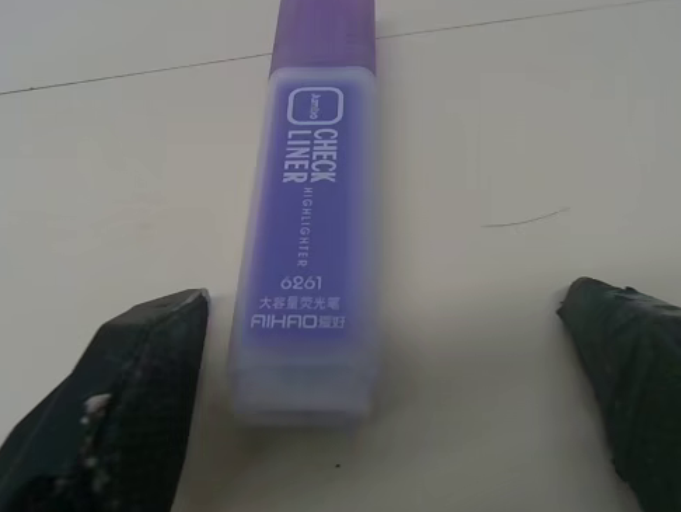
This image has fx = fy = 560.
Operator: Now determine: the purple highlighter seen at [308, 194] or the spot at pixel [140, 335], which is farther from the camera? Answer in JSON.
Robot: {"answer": "purple highlighter seen at [308, 194]"}
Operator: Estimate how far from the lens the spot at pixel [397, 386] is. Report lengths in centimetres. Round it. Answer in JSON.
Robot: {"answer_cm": 10}
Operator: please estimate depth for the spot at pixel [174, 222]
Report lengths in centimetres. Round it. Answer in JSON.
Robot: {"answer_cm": 12}
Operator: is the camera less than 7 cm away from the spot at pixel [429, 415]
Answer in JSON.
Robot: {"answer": false}
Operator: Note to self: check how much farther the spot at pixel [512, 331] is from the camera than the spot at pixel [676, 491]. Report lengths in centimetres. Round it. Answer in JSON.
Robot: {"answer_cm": 3}
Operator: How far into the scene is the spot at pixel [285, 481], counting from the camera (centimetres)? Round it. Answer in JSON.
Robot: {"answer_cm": 9}
